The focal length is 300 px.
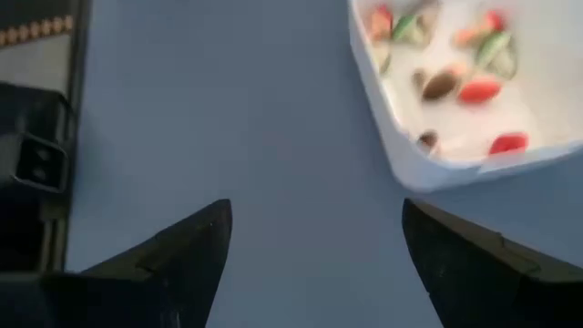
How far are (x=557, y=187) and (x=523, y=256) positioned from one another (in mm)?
220

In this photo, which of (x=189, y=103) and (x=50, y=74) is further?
(x=50, y=74)

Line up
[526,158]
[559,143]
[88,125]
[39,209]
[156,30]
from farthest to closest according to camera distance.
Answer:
1. [156,30]
2. [88,125]
3. [39,209]
4. [559,143]
5. [526,158]

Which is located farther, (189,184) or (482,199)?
(189,184)

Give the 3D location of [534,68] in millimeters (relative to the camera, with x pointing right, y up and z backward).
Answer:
(195, 76, -235)

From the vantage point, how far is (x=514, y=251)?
0.065 meters

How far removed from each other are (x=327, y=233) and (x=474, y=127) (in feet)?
0.491

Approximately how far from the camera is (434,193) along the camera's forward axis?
23.2 cm

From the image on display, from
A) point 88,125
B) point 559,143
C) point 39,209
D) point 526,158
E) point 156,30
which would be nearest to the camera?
point 526,158

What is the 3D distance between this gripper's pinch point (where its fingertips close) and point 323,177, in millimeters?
142

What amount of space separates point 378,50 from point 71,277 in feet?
0.909

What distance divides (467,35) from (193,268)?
30.0cm

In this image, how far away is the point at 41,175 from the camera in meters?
0.243

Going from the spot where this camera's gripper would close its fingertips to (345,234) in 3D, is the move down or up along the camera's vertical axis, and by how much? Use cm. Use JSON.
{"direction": "down", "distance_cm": 3.7}

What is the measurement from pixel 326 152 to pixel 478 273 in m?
0.189

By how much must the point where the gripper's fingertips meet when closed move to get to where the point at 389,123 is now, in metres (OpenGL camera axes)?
(0.060, 0.047, -0.103)

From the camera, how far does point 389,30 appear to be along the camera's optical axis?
0.275 m

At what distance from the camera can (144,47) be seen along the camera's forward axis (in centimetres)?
33.3

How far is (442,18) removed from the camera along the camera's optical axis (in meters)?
0.286

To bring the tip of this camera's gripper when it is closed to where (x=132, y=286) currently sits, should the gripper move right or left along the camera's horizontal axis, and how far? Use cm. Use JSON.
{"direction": "left", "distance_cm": 3.8}

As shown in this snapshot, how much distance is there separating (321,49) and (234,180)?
158mm

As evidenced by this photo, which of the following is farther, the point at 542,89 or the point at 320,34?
the point at 320,34

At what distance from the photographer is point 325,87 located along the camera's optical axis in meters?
0.281

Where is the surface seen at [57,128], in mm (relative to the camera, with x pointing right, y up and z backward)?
(-238, 35, -296)

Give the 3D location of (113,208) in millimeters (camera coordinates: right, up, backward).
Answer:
(-162, -41, -267)

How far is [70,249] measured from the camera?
0.258 meters

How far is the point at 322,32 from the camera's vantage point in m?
0.306
